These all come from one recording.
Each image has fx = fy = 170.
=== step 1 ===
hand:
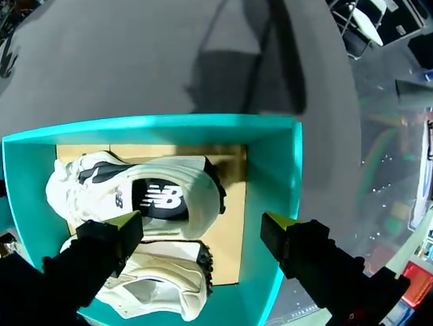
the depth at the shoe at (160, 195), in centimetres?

about 19.7 cm

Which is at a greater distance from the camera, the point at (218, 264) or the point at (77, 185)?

the point at (218, 264)

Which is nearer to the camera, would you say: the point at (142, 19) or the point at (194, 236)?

the point at (194, 236)

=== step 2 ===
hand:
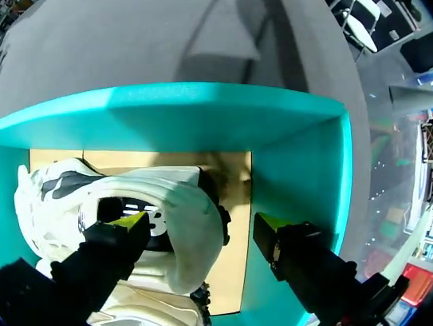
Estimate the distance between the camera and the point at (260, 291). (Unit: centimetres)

about 13.9 cm

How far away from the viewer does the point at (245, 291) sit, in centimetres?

about 18.7 cm

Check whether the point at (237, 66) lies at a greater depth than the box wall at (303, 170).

yes

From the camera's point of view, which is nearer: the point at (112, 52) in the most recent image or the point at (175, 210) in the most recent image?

the point at (175, 210) in the most recent image

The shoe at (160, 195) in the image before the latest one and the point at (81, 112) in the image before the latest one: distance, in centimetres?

about 21.8 cm

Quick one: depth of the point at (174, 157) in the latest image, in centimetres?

about 18.2 cm

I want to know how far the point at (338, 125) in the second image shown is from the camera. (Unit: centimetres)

about 6.4 cm

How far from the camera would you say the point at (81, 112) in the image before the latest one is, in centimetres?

about 22.3 cm

